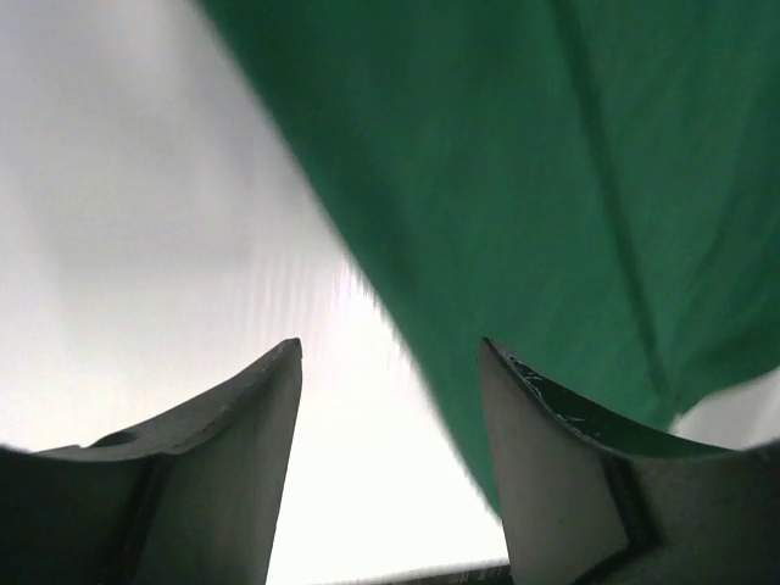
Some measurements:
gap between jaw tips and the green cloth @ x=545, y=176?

4.0 inches

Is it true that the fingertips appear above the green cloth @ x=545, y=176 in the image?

no

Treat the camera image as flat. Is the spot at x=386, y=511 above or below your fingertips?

below

